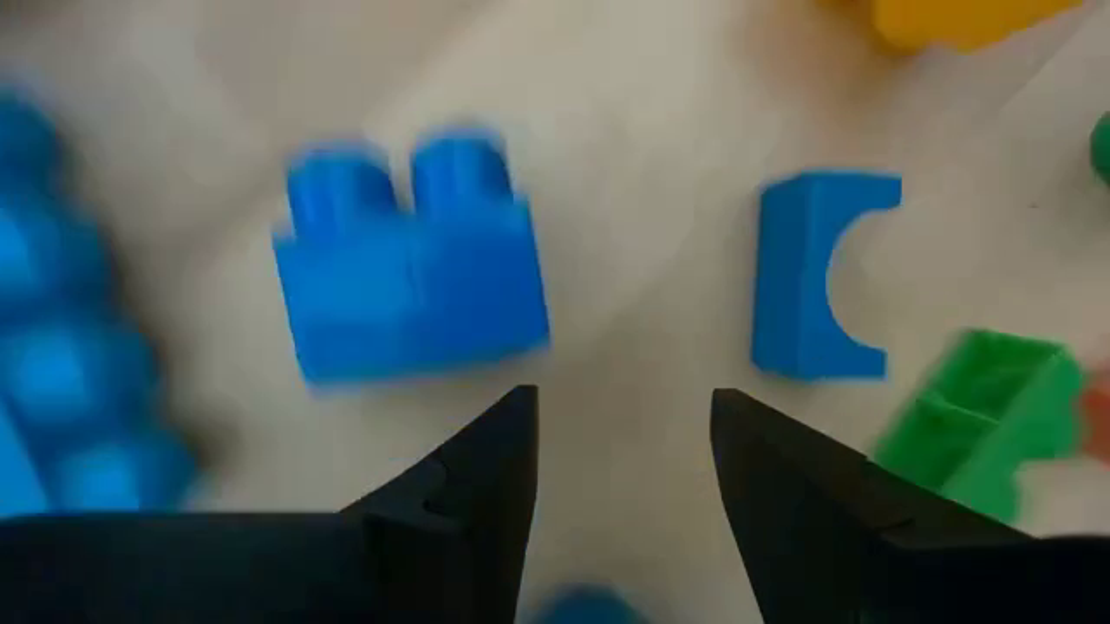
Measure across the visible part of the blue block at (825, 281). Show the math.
Physical span ≈ 6.1 cm
Edge pixels: (819, 378), (832, 172)
Span in the image = √((832 − 819)² + (378 − 172)²) = 206 px
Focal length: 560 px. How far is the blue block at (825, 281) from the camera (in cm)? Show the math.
Depth = focal length × physical span / span in the image = 560 × 6.1 / 206 = 16.6 cm
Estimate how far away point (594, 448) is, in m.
0.186
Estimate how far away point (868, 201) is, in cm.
16.3
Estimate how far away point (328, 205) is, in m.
0.136
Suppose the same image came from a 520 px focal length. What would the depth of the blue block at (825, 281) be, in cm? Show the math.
Depth = focal length × physical span / span in the image = 520 × 6.1 / 206 = 15.4 cm
